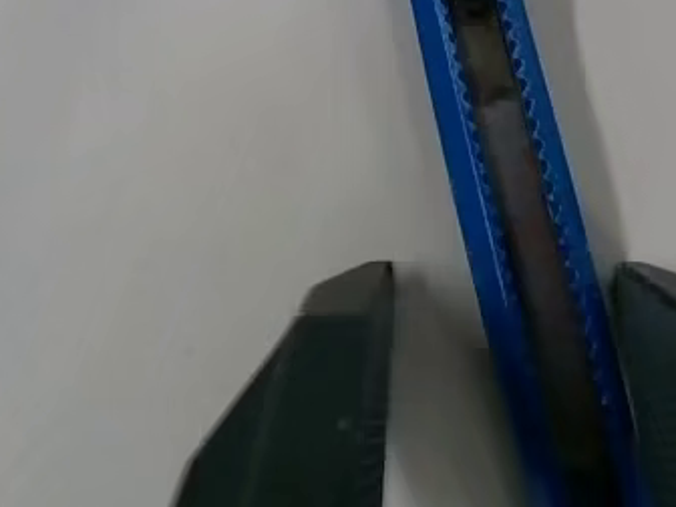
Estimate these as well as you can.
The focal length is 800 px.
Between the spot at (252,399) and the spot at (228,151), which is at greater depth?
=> The spot at (228,151) is further.
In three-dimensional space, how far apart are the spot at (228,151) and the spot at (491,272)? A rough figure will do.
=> 40 millimetres or so.
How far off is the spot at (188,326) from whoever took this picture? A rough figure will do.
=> 109 millimetres from the camera.
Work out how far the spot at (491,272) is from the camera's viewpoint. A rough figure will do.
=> About 102 millimetres from the camera.
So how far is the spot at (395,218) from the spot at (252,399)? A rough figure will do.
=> Approximately 36 millimetres.
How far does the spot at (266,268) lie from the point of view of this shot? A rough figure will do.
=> Roughly 107 millimetres.
